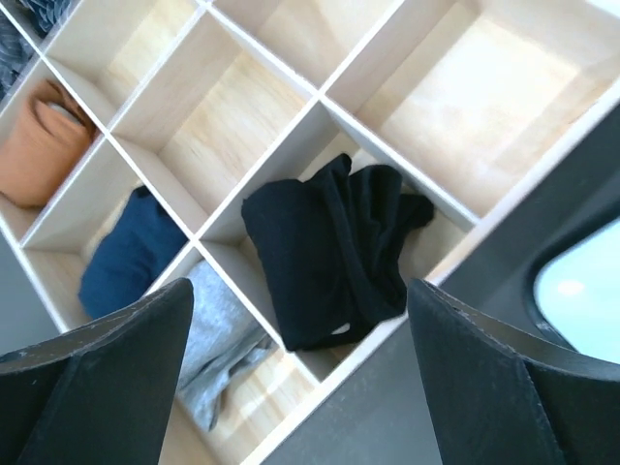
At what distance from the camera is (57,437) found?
67 mm

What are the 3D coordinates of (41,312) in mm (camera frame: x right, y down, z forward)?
(-230, 66, 322)

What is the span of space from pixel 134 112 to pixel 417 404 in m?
0.263

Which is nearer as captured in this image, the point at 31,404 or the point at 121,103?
the point at 31,404

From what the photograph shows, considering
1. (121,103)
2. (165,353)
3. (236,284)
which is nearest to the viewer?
(165,353)

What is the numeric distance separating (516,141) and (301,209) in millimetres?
130

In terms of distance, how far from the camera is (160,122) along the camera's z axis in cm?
28.4

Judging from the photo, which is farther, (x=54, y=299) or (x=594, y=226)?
(x=54, y=299)

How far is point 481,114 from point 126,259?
23.6 cm

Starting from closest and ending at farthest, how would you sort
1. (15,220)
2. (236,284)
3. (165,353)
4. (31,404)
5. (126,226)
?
(31,404)
(165,353)
(236,284)
(126,226)
(15,220)

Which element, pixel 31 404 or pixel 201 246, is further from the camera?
pixel 201 246

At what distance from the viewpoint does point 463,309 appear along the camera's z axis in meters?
0.110

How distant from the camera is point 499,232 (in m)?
0.212

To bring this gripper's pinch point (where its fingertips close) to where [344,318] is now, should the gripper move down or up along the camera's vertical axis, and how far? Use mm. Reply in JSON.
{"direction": "down", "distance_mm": 20}

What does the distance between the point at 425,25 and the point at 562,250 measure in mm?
160

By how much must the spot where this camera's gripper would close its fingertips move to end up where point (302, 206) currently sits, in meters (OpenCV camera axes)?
(0.000, -0.035, 0.048)

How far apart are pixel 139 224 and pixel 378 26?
184 mm

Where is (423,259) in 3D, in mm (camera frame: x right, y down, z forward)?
(67, 14, 223)

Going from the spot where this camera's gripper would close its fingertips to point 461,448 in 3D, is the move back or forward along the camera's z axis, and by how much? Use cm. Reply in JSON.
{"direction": "back", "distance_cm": 5.0}

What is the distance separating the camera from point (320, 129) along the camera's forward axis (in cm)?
23.0

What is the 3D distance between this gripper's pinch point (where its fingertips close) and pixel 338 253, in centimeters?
4.8

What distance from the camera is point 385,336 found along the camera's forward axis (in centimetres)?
17.9

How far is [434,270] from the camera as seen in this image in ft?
0.580

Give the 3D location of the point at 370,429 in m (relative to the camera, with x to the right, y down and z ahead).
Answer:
(0.036, 0.114, 0.221)

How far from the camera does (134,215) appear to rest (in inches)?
9.56

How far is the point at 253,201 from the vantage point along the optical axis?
20.8cm

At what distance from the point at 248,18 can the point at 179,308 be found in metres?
0.232
